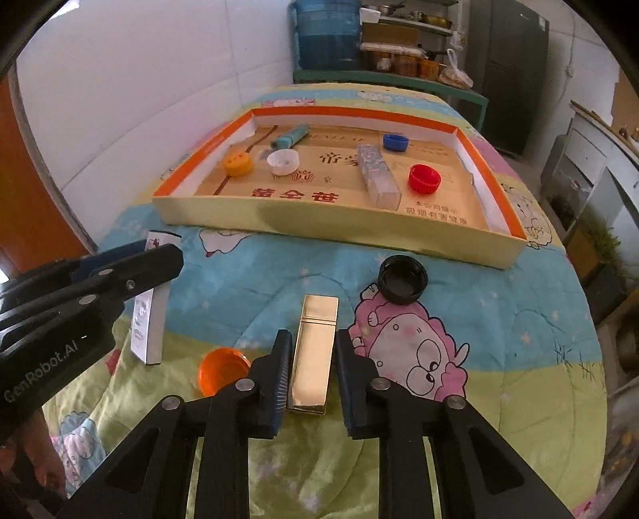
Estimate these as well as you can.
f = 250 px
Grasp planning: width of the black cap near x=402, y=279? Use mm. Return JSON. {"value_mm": 30}
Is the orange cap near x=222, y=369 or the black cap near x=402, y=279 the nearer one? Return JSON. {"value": "orange cap"}
